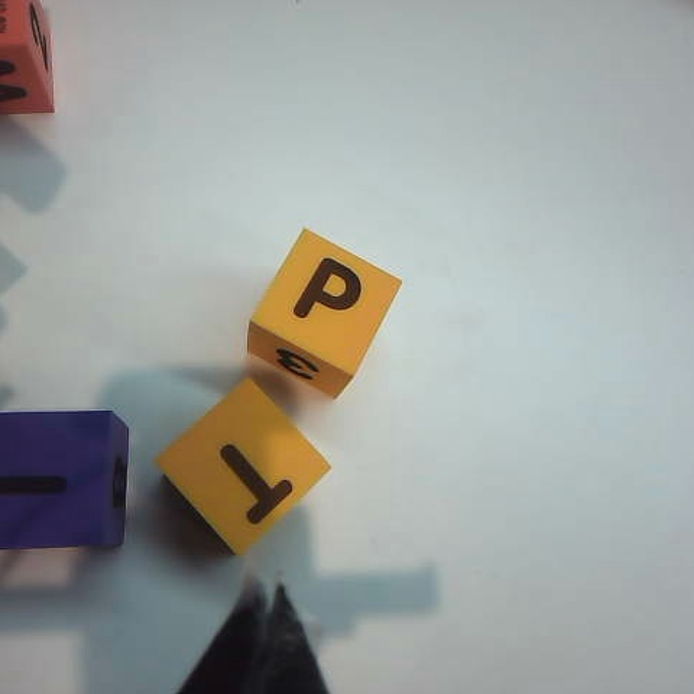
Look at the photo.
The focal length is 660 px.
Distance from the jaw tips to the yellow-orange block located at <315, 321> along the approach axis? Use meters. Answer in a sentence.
Measured along the approach axis, the fingertips are short of the yellow-orange block located at <315, 321> by 0.180 meters.
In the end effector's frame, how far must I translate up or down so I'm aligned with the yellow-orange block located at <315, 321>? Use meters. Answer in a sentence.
The up/down move of the end effector in its own frame that lines it up with the yellow-orange block located at <315, 321> is 0.056 meters down.
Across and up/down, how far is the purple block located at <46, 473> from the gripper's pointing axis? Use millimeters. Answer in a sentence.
The in-plane displacement from the gripper axis to the purple block located at <46, 473> amounts to 99 millimeters to the left and 88 millimeters down.
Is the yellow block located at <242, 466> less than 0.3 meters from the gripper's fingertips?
Yep.
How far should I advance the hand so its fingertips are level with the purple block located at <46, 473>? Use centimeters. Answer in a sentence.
In the gripper's forward direction, the gap from the tips to the purple block located at <46, 473> measures 12.1 centimeters.
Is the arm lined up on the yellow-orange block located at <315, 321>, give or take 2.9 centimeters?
Nope.
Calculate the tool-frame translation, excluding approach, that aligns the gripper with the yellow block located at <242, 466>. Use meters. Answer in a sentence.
The sideways and vertical offset from the gripper's axis to the yellow block located at <242, 466> is 0.028 meters to the left and 0.094 meters down.
